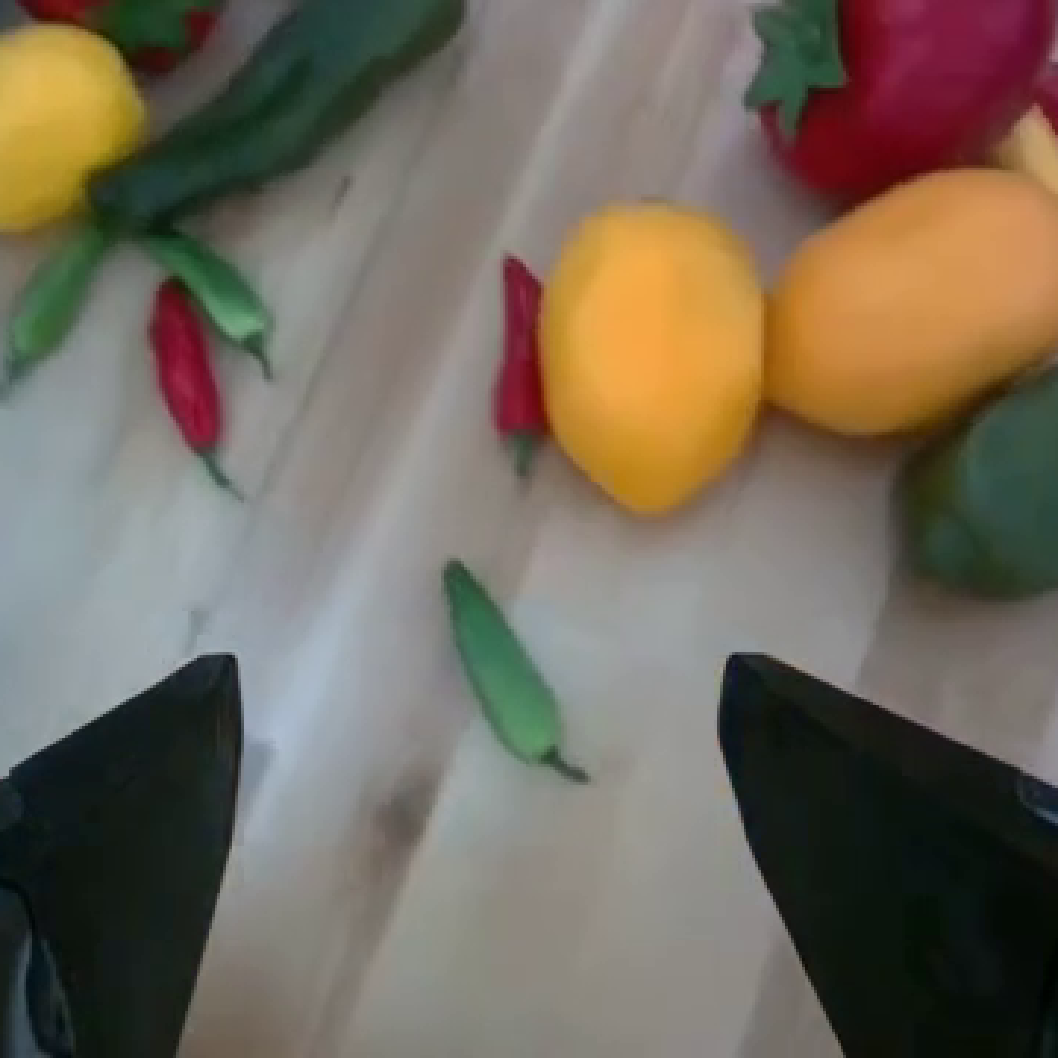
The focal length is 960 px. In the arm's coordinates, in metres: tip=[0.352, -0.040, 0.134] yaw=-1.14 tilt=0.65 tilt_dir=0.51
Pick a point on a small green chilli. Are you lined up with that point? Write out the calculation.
Small green chilli: at (506, 674)
Where the gripper would land, going straight down: (470, 773)
Gap right in the image ≈ 0.010 m
Gap up in the image ≈ 0.023 m
Image right, in the arm's axes = (cos(yaw), sin(yaw)) = (cos(-1.14), sin(-1.14)) = (0.418, -0.909)
Image up, in the arm's axes = (-sin(yaw), cos(yaw)) = (0.909, 0.418)
Move = gap right * image right + gap up * image up = 0.010 * (0.418, -0.909) + 0.023 * (0.909, 0.418) = (0.025, 0.001) m
New position = tip + move = (0.352, -0.040) + (0.025, 0.001) = (0.377, -0.039) m
Length of the move = sqrt(0.025^2 + 0.001^2) = 0.025 m
Lined up (within 0.02 m)? 0.025 >= 0.02, so no
